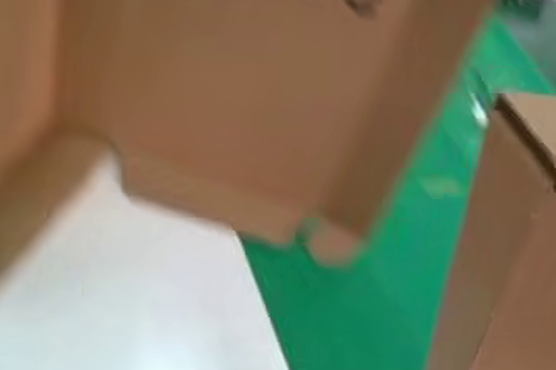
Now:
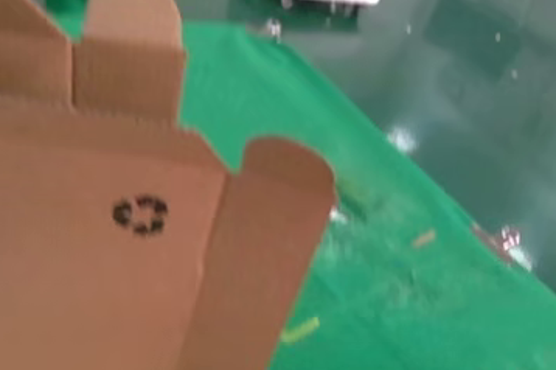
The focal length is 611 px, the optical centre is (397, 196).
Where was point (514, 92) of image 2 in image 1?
out of view
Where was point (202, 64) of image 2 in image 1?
out of view
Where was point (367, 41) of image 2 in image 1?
[548, 32]
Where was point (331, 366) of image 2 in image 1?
[460, 217]
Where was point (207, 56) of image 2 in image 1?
out of view
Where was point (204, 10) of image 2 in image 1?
out of view
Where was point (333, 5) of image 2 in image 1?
out of view
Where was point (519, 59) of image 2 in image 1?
out of view
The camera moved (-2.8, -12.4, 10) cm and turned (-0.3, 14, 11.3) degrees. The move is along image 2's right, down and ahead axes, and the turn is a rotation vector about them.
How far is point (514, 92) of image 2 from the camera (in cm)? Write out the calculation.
Same point in image 1: out of view, so can't triangulate
Depth ≈ 339.5 cm
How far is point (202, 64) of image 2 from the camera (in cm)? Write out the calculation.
Same point in image 1: out of view, so can't triangulate
Depth ≈ 81.9 cm
